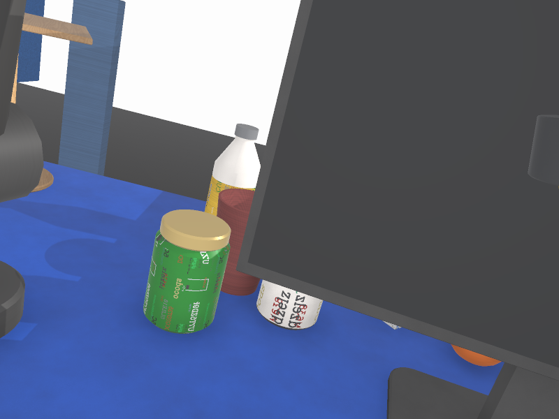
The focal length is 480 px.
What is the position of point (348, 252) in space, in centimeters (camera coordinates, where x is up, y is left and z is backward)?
(-3.6, -5.7, -39.9)

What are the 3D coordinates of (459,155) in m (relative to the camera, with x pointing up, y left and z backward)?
(0.040, -0.134, -0.358)

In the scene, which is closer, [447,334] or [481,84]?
[481,84]

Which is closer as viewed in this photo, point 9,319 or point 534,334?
point 534,334

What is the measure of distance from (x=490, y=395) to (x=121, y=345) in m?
0.344

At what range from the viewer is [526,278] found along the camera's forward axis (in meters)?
0.372

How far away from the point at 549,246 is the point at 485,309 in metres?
0.069

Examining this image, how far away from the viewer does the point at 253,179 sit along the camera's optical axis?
62.6 centimetres

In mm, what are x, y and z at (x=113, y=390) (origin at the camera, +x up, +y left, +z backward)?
(-149, 137, -397)

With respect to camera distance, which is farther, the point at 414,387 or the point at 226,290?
the point at 226,290

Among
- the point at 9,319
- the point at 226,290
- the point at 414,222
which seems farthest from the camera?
the point at 226,290

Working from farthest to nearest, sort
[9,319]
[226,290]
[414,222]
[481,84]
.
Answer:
[226,290], [9,319], [414,222], [481,84]

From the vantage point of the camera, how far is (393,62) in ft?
1.150

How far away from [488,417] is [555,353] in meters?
0.091

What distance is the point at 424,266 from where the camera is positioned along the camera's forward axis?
38.8cm

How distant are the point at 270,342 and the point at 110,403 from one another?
0.179m

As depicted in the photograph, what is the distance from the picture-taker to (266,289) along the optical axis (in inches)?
21.26

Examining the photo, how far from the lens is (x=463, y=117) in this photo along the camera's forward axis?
35.0cm

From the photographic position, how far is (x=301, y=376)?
471mm

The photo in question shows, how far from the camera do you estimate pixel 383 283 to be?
400mm

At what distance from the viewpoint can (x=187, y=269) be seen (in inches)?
17.91

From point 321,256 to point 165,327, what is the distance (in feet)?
0.598

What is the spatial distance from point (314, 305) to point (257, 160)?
0.686 feet
